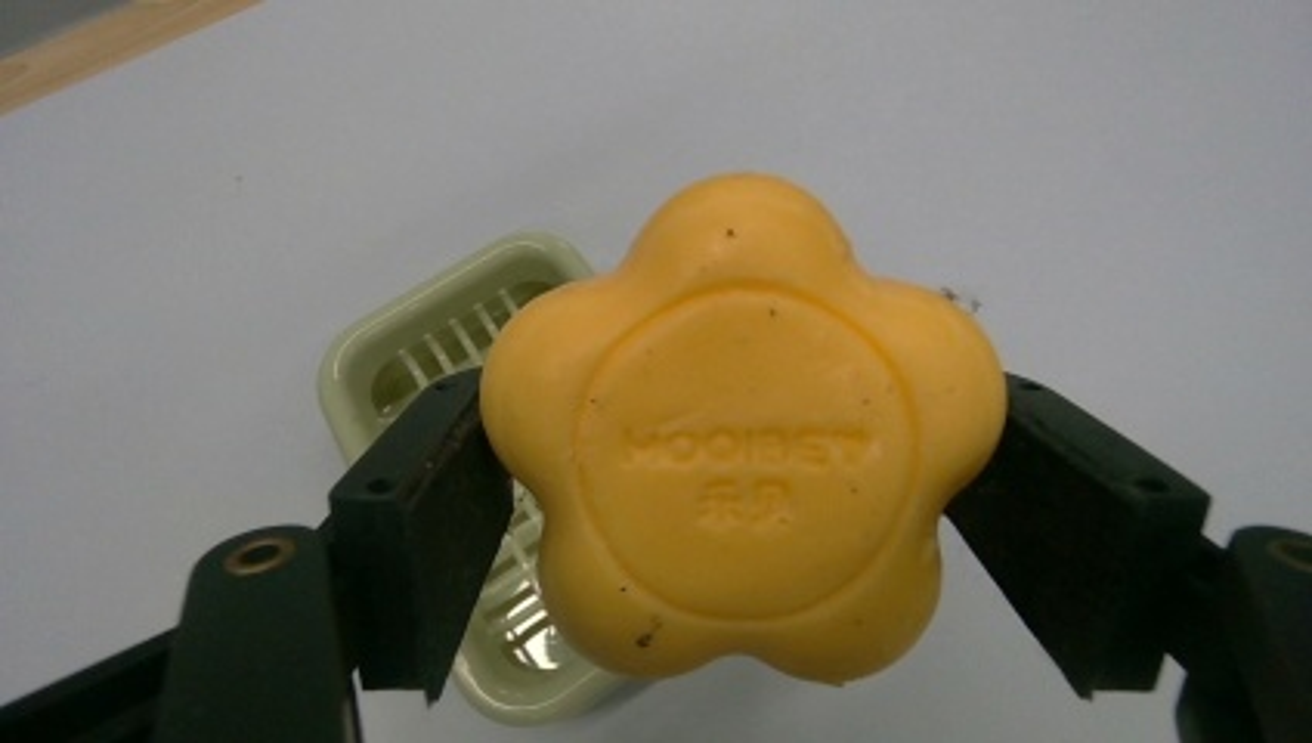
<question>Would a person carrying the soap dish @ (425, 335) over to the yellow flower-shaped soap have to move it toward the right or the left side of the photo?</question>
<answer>right</answer>
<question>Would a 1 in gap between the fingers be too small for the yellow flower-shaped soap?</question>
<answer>yes</answer>
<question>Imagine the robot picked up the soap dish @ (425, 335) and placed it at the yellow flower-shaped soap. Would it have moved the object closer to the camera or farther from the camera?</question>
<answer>closer</answer>
